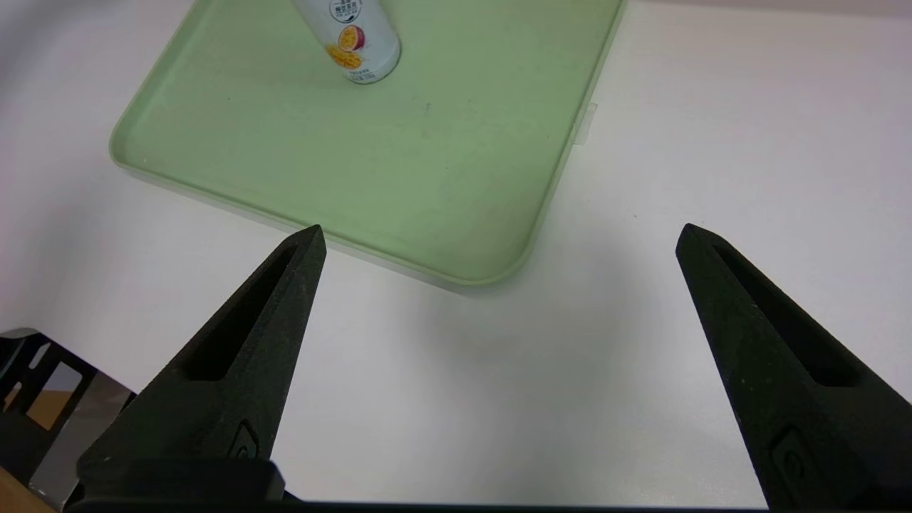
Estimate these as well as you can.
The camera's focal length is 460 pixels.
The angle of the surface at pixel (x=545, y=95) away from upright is 90 degrees.
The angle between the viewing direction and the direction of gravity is 26 degrees.
